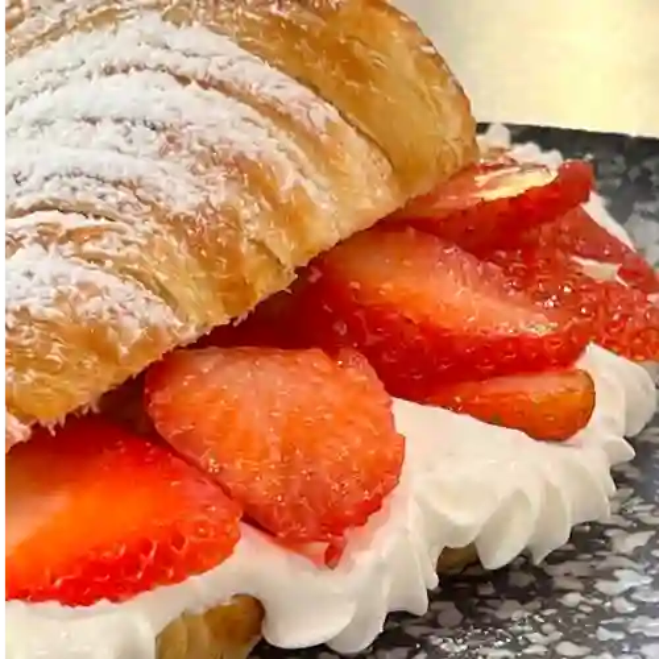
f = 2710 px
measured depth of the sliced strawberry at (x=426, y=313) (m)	0.333
